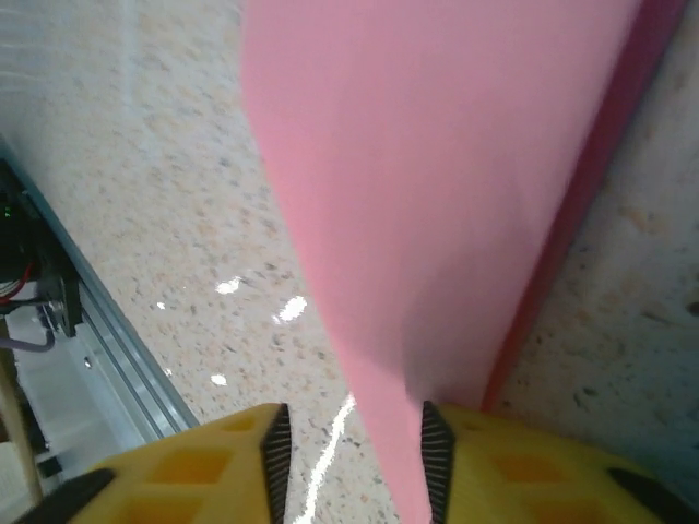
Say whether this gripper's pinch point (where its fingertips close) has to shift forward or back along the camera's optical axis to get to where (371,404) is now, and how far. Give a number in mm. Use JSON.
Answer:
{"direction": "forward", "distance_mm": 22}

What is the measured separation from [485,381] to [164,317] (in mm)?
169

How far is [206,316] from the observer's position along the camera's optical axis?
17.4cm

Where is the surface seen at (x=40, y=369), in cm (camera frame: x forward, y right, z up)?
(55.1, -40.4, -13.5)

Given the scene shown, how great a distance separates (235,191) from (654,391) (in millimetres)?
119

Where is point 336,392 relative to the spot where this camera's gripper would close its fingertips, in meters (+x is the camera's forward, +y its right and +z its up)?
(0.032, -0.006, -0.002)

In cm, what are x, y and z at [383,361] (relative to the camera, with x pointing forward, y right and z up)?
(10.8, 0.8, -2.4)

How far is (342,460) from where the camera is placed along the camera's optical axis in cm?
13.1

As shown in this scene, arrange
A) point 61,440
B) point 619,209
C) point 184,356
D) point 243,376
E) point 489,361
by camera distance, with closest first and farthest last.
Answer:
point 619,209 → point 489,361 → point 243,376 → point 184,356 → point 61,440

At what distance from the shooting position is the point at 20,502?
1.417 m

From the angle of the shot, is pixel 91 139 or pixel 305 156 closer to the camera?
pixel 305 156

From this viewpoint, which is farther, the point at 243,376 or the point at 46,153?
the point at 46,153

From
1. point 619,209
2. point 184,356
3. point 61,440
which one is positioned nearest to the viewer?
point 619,209

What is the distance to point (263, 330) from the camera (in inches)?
5.72

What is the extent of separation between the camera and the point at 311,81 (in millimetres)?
103

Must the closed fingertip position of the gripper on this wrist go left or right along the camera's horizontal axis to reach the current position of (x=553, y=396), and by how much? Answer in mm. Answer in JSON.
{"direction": "right", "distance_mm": 36}

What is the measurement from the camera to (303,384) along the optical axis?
0.448ft

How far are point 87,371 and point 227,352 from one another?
25.9cm

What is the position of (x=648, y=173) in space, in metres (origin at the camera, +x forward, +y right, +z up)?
(0.061, 0.043, 0.013)

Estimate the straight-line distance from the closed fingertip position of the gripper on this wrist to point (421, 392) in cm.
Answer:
1.8

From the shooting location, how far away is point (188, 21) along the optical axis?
13.3 centimetres

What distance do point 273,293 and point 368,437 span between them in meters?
0.052

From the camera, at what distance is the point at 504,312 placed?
0.082 metres

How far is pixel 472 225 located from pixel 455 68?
29 millimetres

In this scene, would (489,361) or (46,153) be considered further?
(46,153)

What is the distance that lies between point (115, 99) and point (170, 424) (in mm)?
173

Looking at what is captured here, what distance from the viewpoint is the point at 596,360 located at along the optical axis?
0.237 ft
